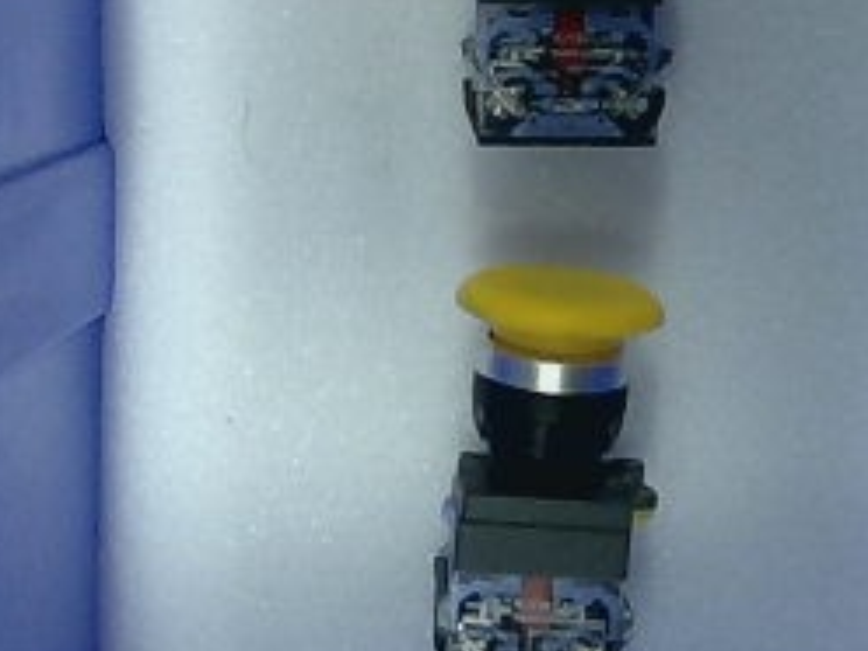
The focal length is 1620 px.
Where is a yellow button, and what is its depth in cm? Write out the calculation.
Position in the image: (544, 309)
Edge pixels: (474, 313), (663, 313)
Size in the image = 663 − 474 = 189 px
True size ≈ 3.5 cm
Distance = focal length × true size / size in the image = 1620 × 3.5 / 189 = 30.0 cm
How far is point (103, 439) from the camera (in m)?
0.324
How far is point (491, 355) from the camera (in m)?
0.299
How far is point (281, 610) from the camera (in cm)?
33.1
